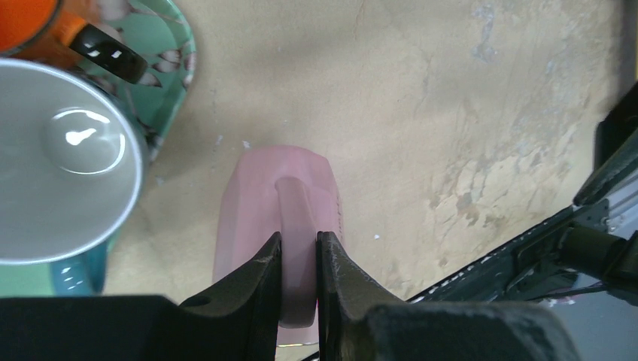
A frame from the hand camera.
What margin of depth does the surface at 561,195 have over the surface at 214,156, in centimeters? -> 19.8 centimeters
What margin of depth does the surface at 604,52 have over the surface at 416,113, in centimeters? -> 9.9 centimeters
What margin of depth does the surface at 149,134 have over the surface at 247,193, in centimeters? -> 5.5 centimeters
How far into the scene is the surface at 91,55, counting from the camera, in centimeters? -> 15.0 centimeters
I want to know how far the surface at 416,113 is from the surface at 247,193. [centimeters] -> 21.7 centimeters
Any idea how far the surface at 561,195 is from the surface at 91,55, in centimeters? -> 54.7 centimeters
